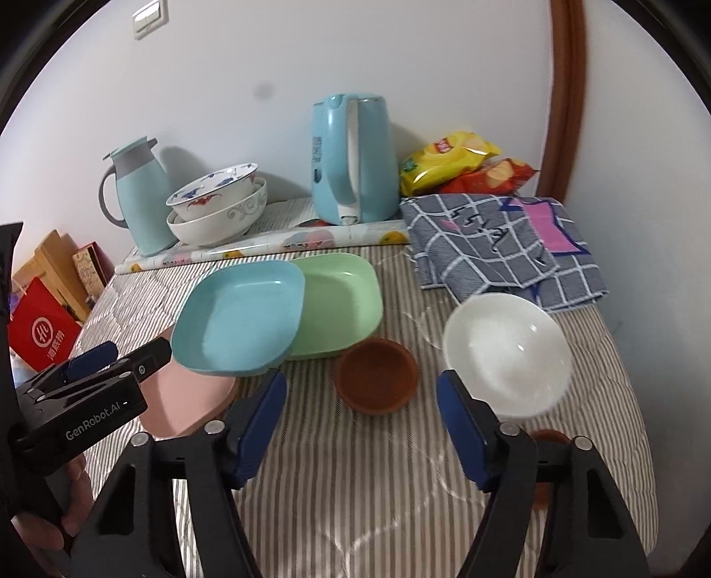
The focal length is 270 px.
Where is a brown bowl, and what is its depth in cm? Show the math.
Location: (376, 374)
Edge pixels: (335, 366), (416, 386)
Apparent span = √((416 - 335)² + (386 - 366)²) = 83 px
True span ≈ 7.2 cm
Distance = focal length × true span / apparent span = 270 × 7.2 / 83 = 23.4 cm
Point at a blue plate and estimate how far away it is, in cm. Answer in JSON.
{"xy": [238, 322], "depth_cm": 27.0}
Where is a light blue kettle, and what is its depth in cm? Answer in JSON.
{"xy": [369, 153], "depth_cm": 34.2}
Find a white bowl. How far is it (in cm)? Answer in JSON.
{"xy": [213, 229], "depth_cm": 36.5}
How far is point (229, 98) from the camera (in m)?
0.36
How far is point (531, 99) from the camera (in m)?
0.35
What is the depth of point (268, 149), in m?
0.45
